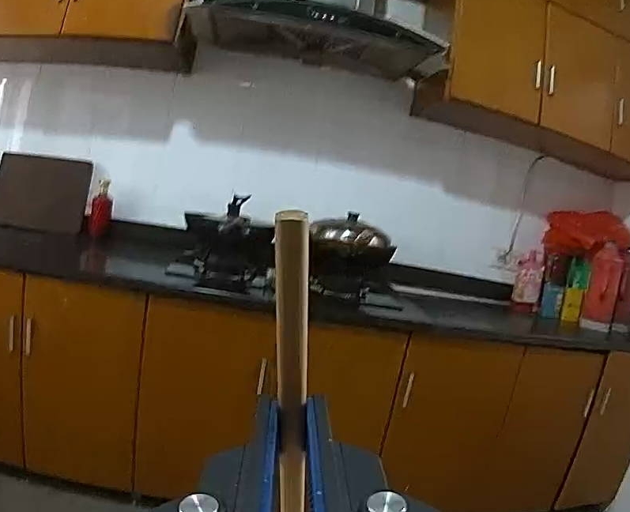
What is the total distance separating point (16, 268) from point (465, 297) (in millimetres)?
1668

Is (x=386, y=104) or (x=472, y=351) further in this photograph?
(x=386, y=104)

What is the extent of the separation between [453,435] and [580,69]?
4.734 feet

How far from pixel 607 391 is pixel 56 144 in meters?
2.325

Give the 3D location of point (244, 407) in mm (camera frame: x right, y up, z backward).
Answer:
(-202, -435, -1351)

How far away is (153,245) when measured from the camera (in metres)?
1.755

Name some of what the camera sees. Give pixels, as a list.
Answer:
- upright wooden chopstick [292, 328]

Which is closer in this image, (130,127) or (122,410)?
(122,410)

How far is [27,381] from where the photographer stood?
1.249 m

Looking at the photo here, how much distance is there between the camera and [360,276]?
1635 mm

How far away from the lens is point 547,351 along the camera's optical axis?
57.89 inches

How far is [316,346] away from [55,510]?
976 millimetres

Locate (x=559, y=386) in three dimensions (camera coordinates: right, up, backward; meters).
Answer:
(0.849, -0.436, -1.492)

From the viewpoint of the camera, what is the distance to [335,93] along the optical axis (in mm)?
1860

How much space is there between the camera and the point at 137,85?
175.0 cm

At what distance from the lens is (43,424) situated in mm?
1273

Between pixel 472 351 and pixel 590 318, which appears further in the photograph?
pixel 590 318

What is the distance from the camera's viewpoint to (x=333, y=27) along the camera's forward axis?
1410 mm
